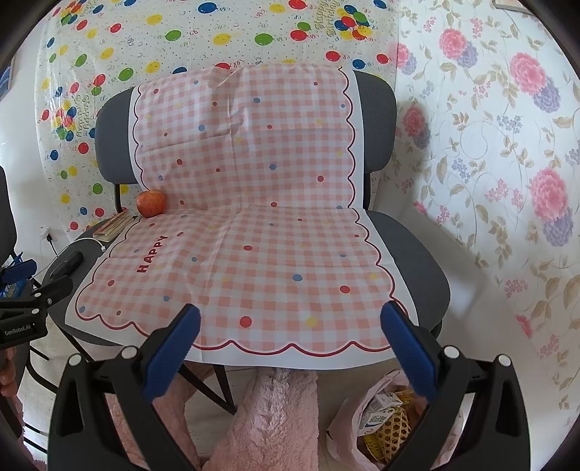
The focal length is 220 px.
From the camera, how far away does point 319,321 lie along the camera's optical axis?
0.892 feet

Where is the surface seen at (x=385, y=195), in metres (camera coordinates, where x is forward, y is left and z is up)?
(0.819, -0.384, 0.197)

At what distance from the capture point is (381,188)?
0.844 m

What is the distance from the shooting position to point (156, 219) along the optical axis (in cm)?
47.9

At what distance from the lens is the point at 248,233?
417mm

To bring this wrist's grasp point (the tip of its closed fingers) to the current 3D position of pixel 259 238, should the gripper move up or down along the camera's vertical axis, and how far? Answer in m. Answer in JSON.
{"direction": "up", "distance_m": 0.047}

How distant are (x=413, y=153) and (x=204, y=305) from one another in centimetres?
73.9

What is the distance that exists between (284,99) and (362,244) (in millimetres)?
357

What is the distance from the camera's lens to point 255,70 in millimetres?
395

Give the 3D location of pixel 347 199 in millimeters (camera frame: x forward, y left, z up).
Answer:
(527, -141, 110)

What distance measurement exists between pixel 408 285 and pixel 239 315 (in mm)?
257

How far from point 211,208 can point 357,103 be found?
0.440 meters

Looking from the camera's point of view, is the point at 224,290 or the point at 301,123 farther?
the point at 301,123

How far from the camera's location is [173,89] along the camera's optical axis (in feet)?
1.257

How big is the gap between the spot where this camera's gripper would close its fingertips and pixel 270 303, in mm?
170

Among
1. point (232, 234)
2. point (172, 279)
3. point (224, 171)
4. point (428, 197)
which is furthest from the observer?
point (428, 197)

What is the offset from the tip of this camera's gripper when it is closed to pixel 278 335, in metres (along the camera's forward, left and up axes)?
(0.130, 0.014, -0.076)

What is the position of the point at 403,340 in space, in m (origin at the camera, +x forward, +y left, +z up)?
(0.081, -0.049, -0.041)

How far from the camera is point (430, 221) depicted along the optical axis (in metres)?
0.604

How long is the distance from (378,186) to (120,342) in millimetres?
951

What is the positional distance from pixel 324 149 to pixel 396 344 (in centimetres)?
47.3

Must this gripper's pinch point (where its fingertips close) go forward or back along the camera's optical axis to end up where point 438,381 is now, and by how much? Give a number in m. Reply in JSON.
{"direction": "back", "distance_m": 0.076}

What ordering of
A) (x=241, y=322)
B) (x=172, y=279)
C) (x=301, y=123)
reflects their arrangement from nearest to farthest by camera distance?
(x=241, y=322)
(x=172, y=279)
(x=301, y=123)

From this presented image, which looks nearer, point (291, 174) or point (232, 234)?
point (232, 234)

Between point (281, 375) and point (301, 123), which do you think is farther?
point (301, 123)

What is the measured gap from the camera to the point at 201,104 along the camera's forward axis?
0.392 meters

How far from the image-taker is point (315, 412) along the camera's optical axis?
0.285 metres
